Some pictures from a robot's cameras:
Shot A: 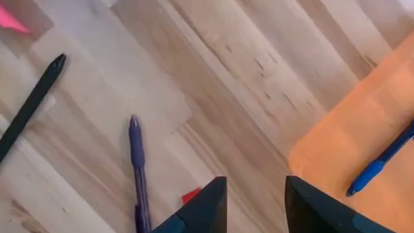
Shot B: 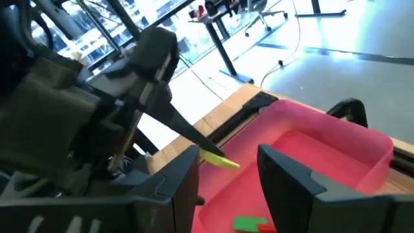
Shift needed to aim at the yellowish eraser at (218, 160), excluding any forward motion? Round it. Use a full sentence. For a straight-on approach to the yellowish eraser at (218, 160), shift the end effector 0 centimetres left and 4 centimetres down.
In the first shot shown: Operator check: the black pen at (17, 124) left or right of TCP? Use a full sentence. Aligning the TCP with the black pen at (17, 124) requires a shift to the left.
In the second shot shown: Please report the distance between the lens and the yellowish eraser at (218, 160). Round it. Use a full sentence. Along the camera's viewing axis, the yellowish eraser at (218, 160) is 18 centimetres out.
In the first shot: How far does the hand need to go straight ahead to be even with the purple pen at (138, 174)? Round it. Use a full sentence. Along the tool axis, the purple pen at (138, 174) sits beyond the tool tip by 14 centimetres.
